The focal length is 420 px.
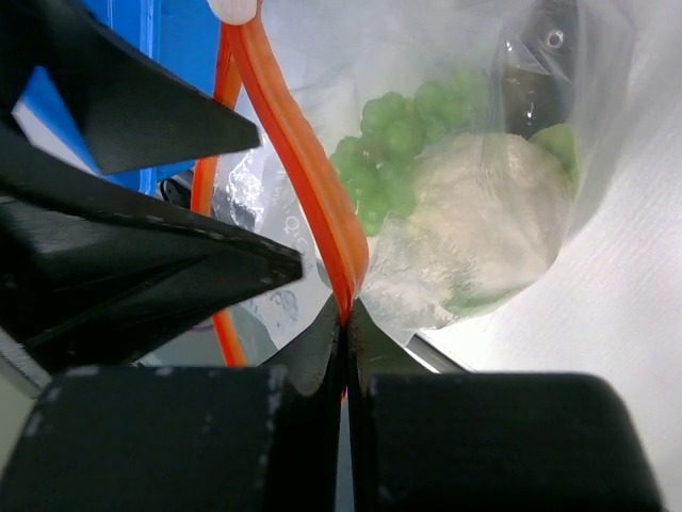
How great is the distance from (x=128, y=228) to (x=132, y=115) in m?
0.10

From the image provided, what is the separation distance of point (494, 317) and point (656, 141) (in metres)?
0.18

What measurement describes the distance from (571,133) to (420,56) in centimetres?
13.5

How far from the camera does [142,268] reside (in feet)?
0.42

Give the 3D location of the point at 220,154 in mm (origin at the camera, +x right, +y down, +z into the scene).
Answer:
(-63, -55, 223)

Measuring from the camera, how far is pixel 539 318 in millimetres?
344

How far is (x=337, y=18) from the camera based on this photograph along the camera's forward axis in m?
0.36

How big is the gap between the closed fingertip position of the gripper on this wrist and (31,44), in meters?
0.15

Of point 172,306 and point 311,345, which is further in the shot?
point 172,306

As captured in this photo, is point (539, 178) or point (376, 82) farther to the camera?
point (376, 82)

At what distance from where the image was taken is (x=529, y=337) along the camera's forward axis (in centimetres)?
35.6

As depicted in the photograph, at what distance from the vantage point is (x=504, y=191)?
10.31 inches

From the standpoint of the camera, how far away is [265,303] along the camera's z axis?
57.1 cm

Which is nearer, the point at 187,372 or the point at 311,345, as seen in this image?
the point at 187,372

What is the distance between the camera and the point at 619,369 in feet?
1.05

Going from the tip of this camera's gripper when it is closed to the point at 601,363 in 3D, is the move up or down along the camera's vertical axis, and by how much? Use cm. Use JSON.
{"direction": "down", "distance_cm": 7.2}

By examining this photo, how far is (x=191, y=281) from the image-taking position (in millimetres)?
140

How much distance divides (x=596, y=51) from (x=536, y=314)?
0.20m

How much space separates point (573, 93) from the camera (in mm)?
262

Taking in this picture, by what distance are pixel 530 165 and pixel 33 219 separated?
258 millimetres

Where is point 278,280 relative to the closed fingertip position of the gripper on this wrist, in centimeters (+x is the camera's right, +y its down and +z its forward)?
(-2.1, -0.7, 0.7)

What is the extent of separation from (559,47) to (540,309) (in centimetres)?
20.1

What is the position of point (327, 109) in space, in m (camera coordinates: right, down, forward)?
(-0.008, -0.141, 0.393)

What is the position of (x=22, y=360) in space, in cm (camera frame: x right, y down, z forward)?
(-9.4, 3.2, 12.2)

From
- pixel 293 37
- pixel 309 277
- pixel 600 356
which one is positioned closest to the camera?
pixel 600 356

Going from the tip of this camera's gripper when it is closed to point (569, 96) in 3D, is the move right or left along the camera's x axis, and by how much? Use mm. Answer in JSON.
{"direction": "right", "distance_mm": 156}

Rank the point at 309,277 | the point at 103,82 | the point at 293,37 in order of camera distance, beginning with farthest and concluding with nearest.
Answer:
the point at 309,277 → the point at 293,37 → the point at 103,82
